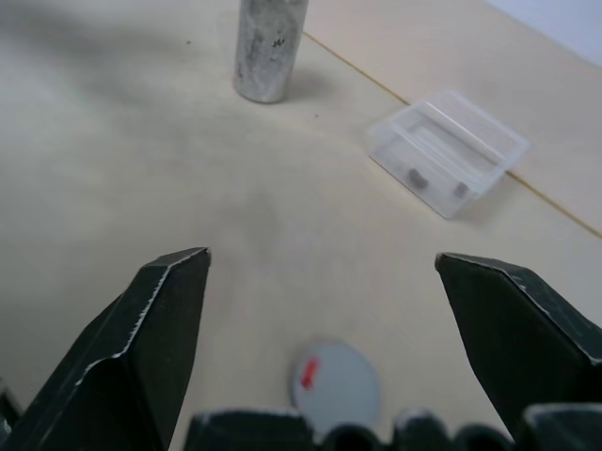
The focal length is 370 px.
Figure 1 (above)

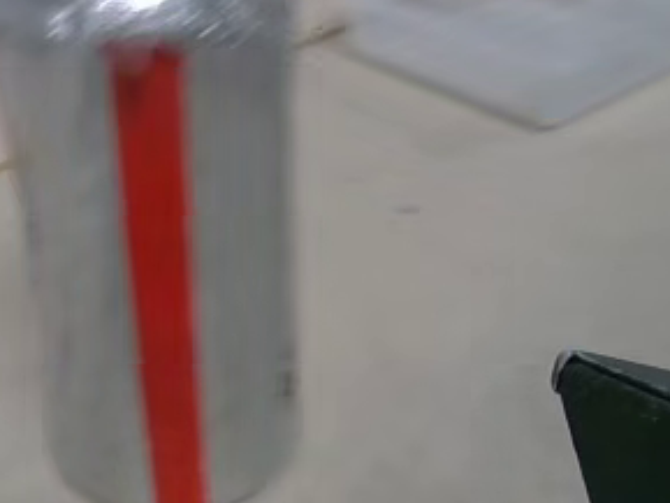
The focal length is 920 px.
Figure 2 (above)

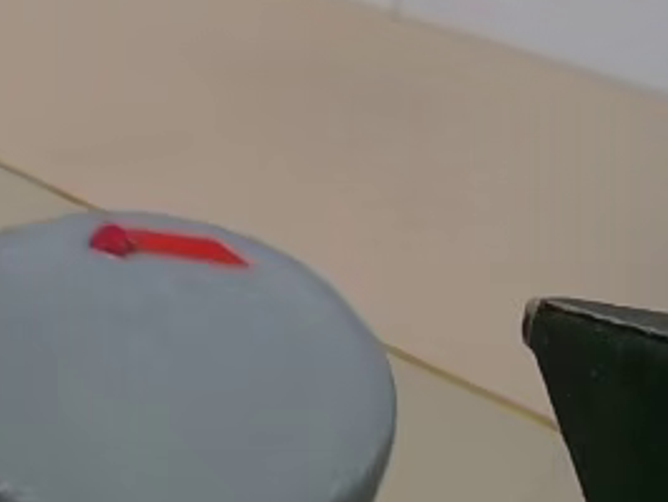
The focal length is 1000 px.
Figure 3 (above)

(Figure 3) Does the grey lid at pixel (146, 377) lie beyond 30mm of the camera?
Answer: Yes.
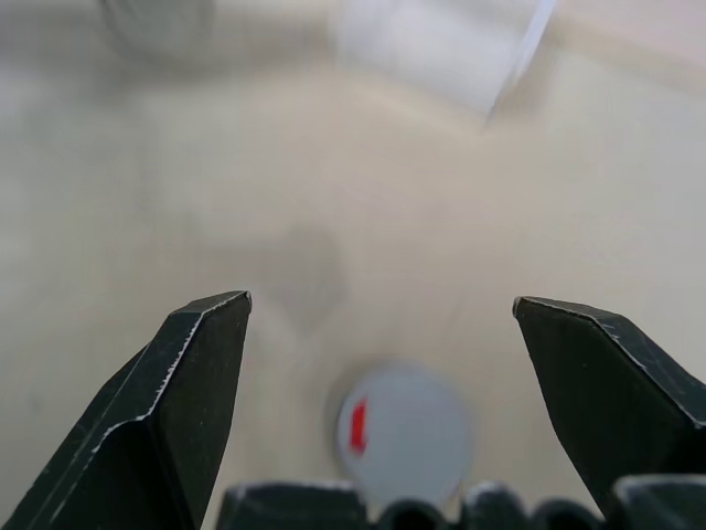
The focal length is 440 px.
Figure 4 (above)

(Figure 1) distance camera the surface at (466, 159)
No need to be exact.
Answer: 337mm.
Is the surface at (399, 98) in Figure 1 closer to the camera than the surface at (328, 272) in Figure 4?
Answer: No.
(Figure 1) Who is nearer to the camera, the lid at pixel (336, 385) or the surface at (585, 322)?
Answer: The surface at (585, 322).
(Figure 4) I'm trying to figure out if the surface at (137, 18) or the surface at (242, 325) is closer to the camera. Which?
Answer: The surface at (242, 325).
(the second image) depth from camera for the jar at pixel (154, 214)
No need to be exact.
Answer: 126mm.
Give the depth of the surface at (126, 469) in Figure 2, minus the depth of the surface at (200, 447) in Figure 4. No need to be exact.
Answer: 85mm.
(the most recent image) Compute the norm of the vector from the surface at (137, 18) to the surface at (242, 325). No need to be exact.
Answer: 226mm.
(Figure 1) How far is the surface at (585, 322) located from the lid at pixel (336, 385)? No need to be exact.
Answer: 156mm.
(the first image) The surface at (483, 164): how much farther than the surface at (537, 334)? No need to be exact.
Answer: 272mm.
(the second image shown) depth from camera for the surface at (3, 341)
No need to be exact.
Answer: 196mm.
